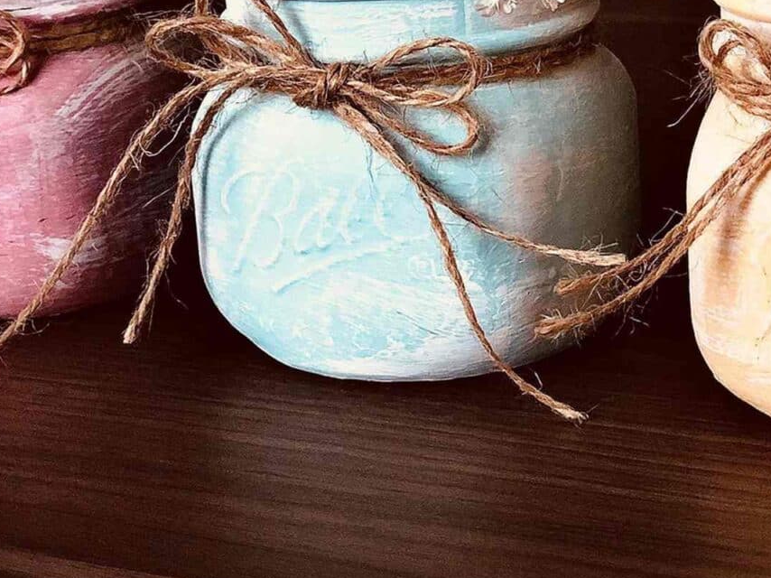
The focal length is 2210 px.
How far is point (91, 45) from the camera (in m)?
0.558
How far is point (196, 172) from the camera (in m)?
0.533
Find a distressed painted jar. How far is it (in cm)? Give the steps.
Pixel: (366, 220)
Edges: (239, 328), (597, 5)
Span in the image = √((597 - 239)² + (328 - 5)²) = 482 px
Real span ≈ 11.1 cm
Distance = focal length × real span / span in the image = 2210 × 11.1 / 482 = 50.9 cm
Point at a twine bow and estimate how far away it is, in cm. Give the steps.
Pixel: (333, 93)
Edges: (143, 125), (620, 256)
Span in the image = √((620 - 143)² + (256 - 125)²) = 495 px
Real span ≈ 11.2 cm
Distance = focal length × real span / span in the image = 2210 × 11.2 / 495 = 50.0 cm
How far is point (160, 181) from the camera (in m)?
0.576
